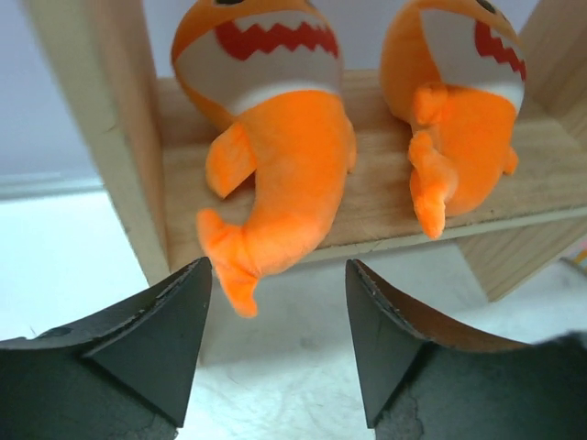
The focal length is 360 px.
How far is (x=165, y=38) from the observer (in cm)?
37.3

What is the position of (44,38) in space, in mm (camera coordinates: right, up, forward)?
(-67, 50, 96)

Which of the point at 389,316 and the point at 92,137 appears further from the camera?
the point at 92,137

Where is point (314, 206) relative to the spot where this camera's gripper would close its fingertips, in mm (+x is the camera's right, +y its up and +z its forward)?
(17, 27, 51)

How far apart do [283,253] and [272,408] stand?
0.245m

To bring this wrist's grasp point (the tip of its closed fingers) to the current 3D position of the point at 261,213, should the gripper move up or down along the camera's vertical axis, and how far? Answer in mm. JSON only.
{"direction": "up", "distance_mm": 23}

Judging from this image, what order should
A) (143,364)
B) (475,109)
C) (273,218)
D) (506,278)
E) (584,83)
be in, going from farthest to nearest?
(506,278) → (584,83) → (475,109) → (273,218) → (143,364)

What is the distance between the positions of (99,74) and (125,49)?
0.172 ft

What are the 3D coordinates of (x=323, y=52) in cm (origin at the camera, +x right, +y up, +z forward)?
(1.9, 10.5, 22.0)

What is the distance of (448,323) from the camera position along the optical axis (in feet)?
0.270

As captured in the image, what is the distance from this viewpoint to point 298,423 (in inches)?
14.25

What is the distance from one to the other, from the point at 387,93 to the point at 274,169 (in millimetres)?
153

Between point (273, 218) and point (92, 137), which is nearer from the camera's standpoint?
point (92, 137)

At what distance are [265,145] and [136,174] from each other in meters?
0.081

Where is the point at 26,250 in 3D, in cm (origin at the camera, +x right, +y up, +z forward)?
(-32.6, -3.3, 43.8)

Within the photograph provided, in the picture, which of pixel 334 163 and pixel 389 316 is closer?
pixel 389 316

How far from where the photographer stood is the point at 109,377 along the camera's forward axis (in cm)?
6.7

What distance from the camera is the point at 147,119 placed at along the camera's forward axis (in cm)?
19.7

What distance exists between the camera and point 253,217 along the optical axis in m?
0.203

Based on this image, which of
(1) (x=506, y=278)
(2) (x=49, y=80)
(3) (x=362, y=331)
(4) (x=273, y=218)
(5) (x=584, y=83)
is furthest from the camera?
(1) (x=506, y=278)

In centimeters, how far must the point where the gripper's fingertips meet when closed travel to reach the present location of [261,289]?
30.3

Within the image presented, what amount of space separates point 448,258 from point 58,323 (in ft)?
1.614

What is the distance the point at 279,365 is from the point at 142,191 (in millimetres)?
298

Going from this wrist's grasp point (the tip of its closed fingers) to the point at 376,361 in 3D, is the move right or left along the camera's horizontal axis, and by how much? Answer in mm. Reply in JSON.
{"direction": "right", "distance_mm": 28}

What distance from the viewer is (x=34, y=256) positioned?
1.426 ft

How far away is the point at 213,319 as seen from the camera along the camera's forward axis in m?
0.415

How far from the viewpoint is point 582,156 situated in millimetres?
322
